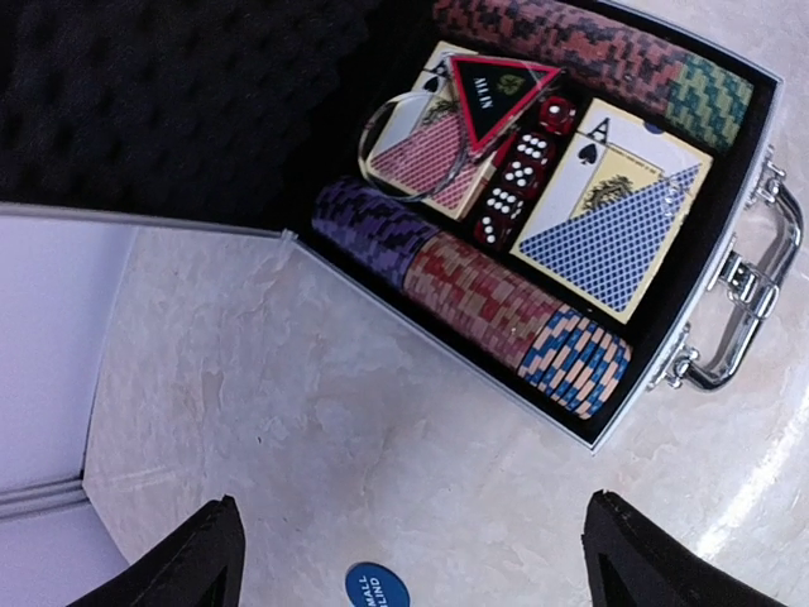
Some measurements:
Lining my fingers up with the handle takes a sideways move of 15.7 cm to the right.
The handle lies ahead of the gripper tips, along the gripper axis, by 8.5 cm.
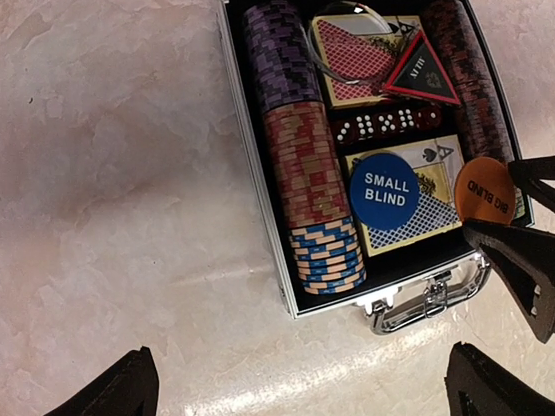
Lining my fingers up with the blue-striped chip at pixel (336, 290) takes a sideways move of 2.1 cm to the right.
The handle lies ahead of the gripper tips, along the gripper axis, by 11.2 cm.
